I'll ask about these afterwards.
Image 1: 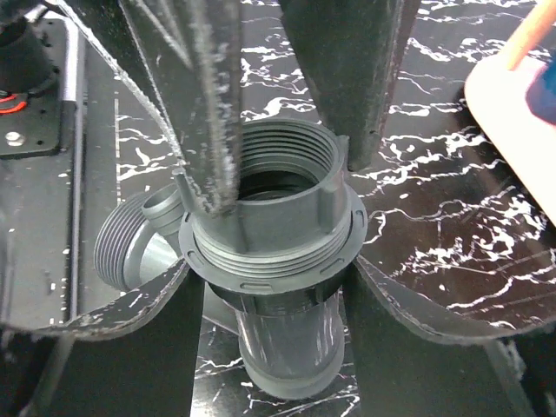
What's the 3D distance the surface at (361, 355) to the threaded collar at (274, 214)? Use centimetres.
around 5.3 cm
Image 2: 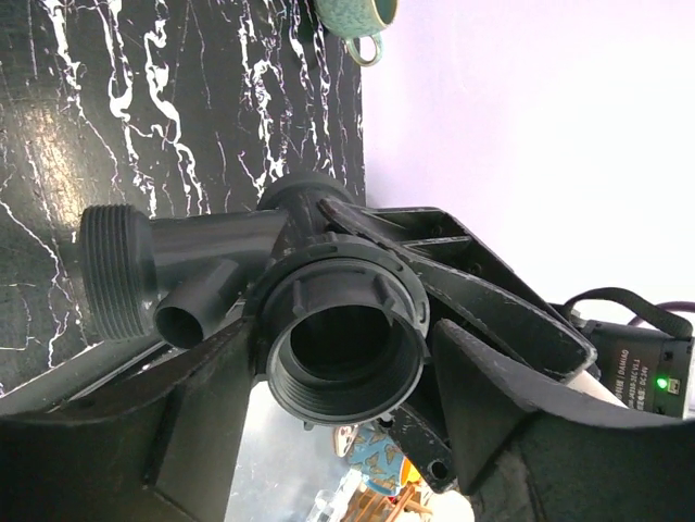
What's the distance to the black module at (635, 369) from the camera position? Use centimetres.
around 21.9 cm
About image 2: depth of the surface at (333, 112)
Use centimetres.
around 61.7 cm
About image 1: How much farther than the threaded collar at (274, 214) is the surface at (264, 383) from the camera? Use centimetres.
around 6.2 cm
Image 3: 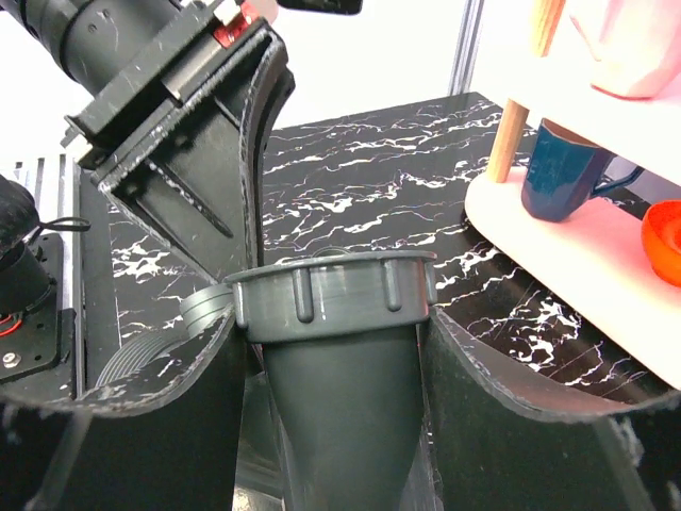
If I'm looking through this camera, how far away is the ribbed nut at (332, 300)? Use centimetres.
around 10.8 cm
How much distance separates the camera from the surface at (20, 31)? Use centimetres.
around 52.5 cm
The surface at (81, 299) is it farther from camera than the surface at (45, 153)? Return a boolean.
false
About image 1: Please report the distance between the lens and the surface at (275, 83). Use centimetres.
around 42.1 cm
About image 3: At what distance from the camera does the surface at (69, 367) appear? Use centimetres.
around 38.7 cm
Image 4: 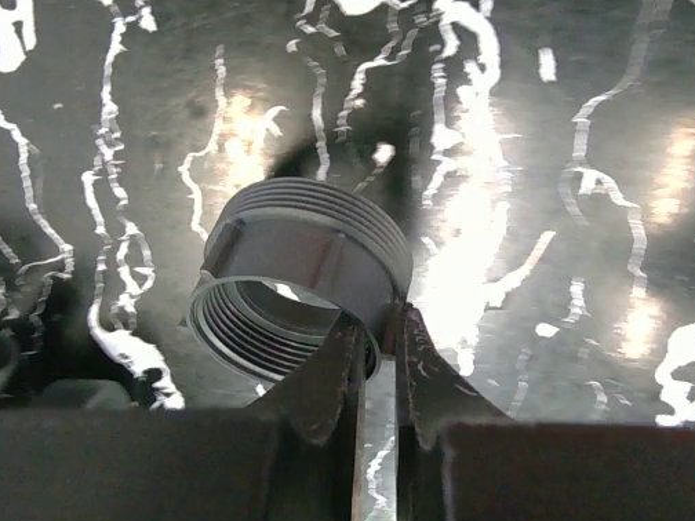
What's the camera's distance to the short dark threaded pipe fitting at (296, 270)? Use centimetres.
around 12.6 cm
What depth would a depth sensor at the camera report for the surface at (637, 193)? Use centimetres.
around 17.7 cm
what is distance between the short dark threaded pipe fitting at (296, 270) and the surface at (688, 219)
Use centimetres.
around 14.3 cm
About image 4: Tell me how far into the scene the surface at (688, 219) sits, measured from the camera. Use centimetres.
around 17.9 cm
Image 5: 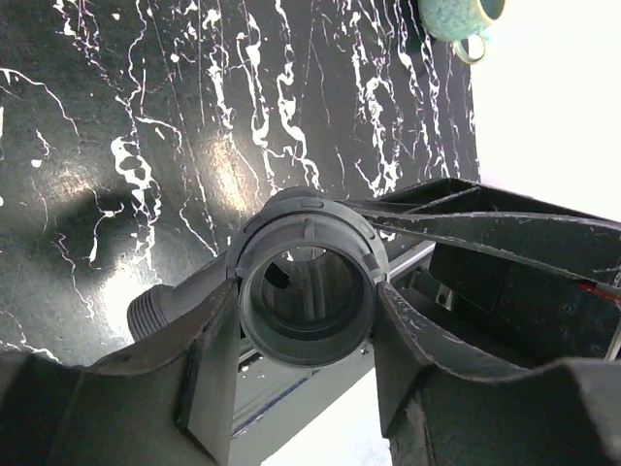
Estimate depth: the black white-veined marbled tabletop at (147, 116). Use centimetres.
around 30.6 cm
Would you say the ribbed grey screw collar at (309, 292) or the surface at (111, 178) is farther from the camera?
the surface at (111, 178)
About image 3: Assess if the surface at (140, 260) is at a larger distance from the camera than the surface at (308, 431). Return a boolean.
true
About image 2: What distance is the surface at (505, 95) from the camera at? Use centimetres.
around 64.2 cm
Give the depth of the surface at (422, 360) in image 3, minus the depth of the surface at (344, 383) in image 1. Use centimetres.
-14.1 cm
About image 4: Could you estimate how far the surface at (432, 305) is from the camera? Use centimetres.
around 19.7 cm
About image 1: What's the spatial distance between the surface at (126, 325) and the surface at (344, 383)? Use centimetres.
around 25.1 cm
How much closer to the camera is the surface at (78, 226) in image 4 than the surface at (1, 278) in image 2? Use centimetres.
8.0 cm
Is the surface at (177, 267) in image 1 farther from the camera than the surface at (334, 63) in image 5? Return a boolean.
false
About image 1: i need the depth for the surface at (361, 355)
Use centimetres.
around 10.6 cm
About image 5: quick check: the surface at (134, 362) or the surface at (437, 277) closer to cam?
the surface at (134, 362)
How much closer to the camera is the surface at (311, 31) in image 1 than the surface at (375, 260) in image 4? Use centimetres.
3.1 cm
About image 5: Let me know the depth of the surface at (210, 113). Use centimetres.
around 34.1 cm
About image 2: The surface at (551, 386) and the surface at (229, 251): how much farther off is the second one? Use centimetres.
around 9.1 cm
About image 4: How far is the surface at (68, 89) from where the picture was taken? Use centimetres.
around 17.7 cm
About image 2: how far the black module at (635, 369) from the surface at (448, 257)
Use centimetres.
around 11.9 cm
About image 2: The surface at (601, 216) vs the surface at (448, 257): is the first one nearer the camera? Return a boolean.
false
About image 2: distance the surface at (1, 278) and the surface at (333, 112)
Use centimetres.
around 46.1 cm
